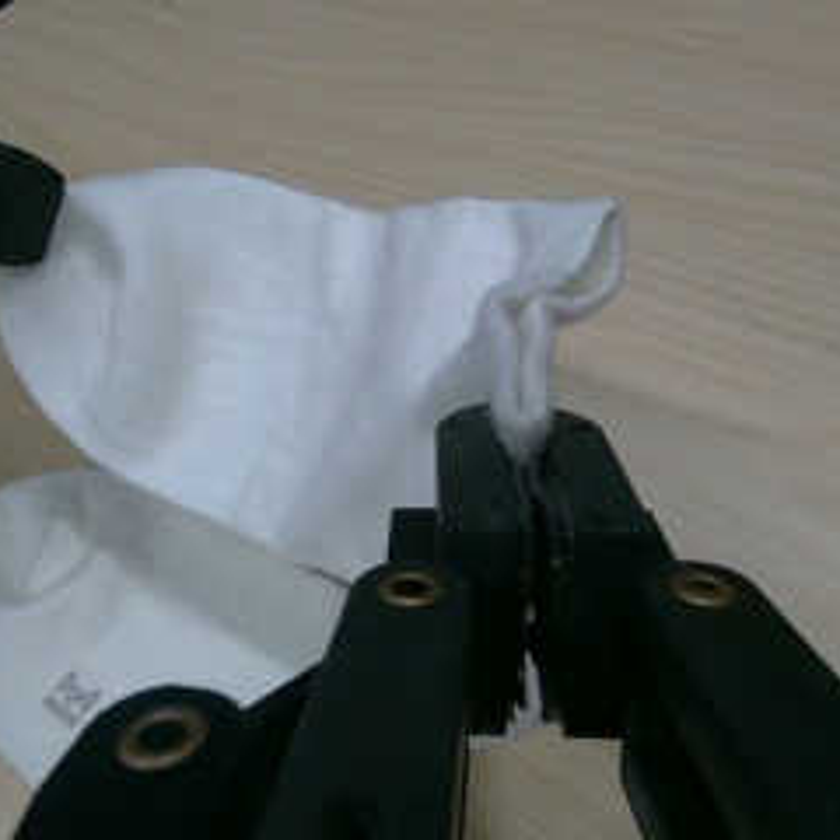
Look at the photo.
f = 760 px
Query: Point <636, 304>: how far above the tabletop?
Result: Roughly 0.0 centimeters
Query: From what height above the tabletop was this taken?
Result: Roughly 18.6 centimeters
